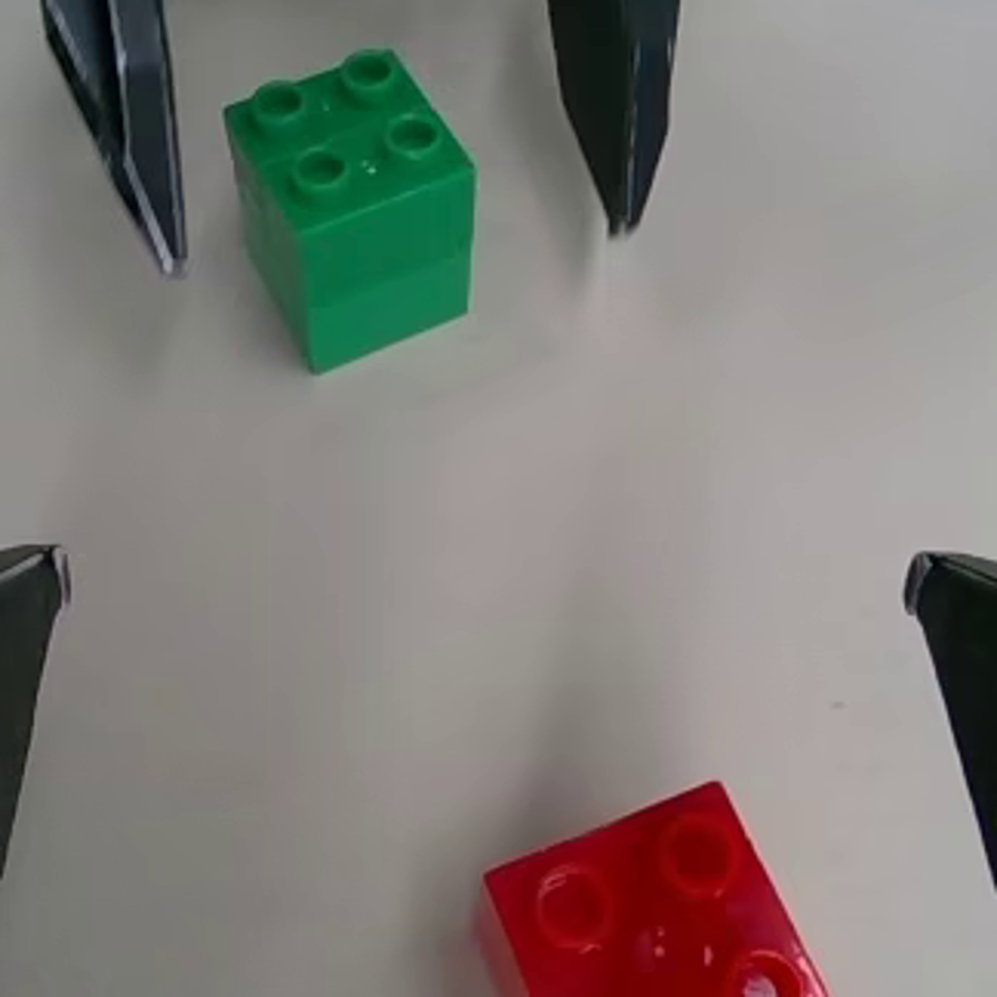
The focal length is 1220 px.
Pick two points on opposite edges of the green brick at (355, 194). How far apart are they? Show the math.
Real size ≈ 4.5 cm
Opposite edges: (308, 78), (412, 335)
Size in pixels = √((412 − 308)² + (335 − 78)²) = 277 px
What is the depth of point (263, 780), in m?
0.17
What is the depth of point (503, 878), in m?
0.13
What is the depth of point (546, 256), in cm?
22.1
